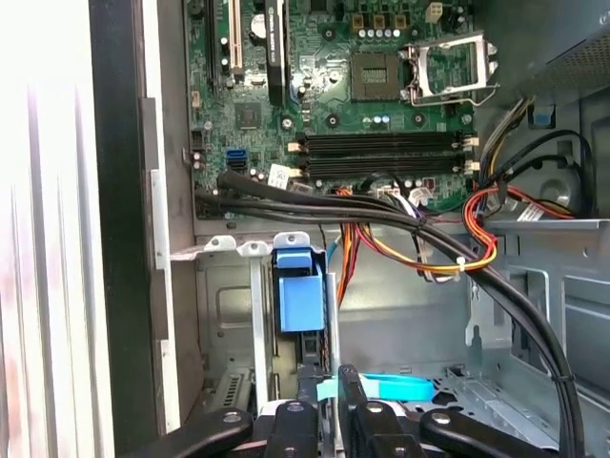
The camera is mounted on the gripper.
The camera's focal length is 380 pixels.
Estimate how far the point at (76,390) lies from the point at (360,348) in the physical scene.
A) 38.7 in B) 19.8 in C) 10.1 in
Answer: C)
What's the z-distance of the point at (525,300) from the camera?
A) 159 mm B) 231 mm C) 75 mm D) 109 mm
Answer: B)
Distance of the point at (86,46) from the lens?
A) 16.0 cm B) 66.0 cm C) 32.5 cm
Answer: C)
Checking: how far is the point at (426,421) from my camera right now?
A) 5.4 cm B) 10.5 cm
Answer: B)
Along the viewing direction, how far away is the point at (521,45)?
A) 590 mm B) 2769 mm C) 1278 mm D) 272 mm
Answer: D)
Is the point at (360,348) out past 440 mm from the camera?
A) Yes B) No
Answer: B)
